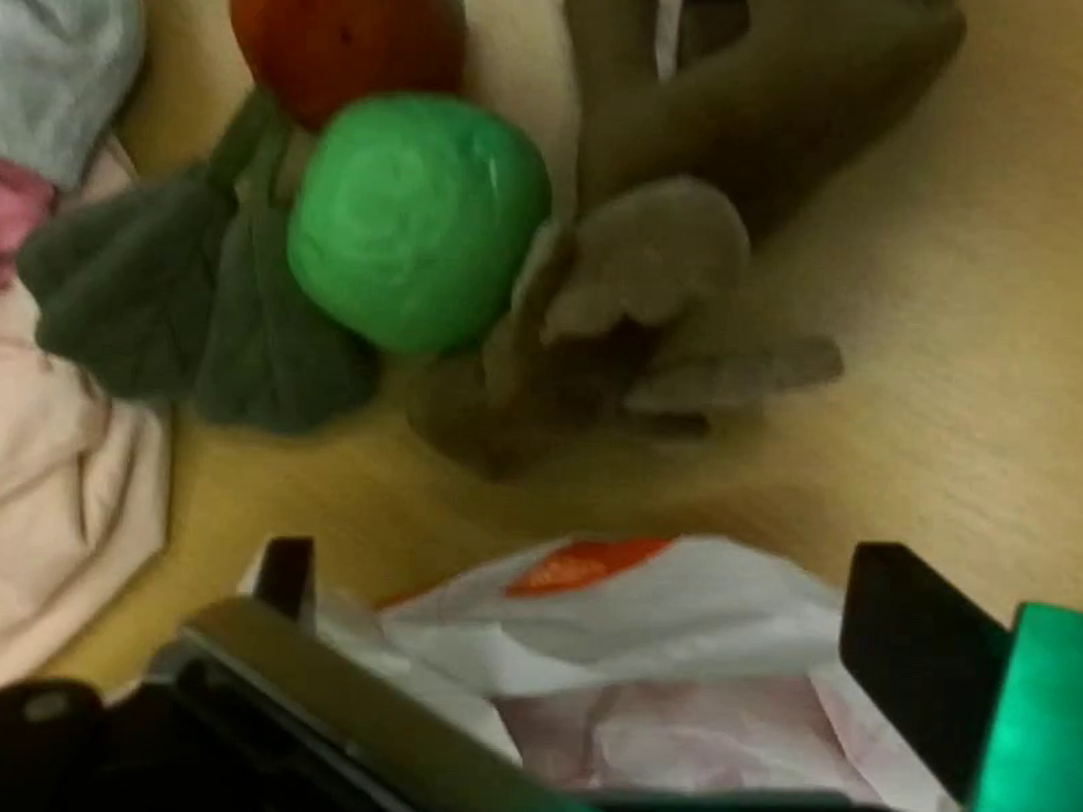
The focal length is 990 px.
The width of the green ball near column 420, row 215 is 2.7 in.
